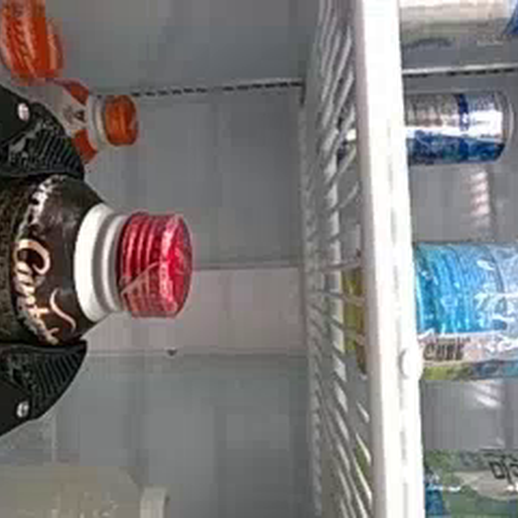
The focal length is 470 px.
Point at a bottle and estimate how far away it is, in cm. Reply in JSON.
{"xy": [98, 119], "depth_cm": 35.5}
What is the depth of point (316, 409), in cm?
46.0
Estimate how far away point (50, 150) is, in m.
0.157
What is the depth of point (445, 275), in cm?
19.8
